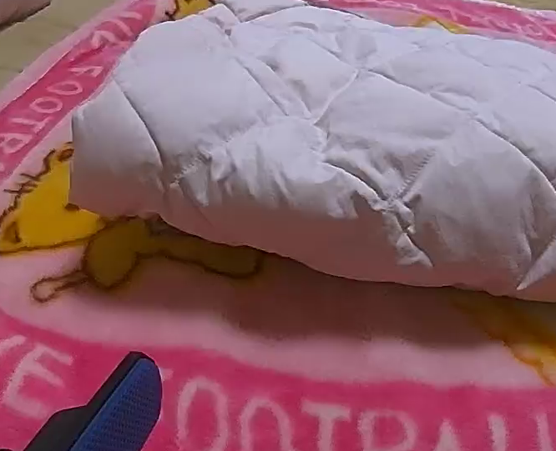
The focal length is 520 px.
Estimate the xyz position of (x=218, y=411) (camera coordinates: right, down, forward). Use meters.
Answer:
(-0.029, 0.084, 0.224)

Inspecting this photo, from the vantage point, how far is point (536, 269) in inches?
9.22

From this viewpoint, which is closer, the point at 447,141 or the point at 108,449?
the point at 108,449

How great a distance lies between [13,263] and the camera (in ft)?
0.976

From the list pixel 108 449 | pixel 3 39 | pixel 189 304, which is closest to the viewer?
pixel 108 449

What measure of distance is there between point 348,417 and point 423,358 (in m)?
0.052

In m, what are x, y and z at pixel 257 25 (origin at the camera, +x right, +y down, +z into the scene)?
(-0.018, -0.144, 0.354)

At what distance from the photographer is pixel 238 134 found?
0.241 meters

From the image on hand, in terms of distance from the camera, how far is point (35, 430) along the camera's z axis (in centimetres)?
19.9

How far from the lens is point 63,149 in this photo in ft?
1.364

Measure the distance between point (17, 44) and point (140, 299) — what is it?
563 mm

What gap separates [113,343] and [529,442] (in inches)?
8.32

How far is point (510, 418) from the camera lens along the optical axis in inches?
8.53

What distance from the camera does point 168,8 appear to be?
65.4 cm

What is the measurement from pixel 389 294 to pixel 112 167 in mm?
160

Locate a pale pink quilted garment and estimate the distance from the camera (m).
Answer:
(452, 163), 0.231 m

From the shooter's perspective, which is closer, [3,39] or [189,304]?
[189,304]

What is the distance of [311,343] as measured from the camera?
0.254m
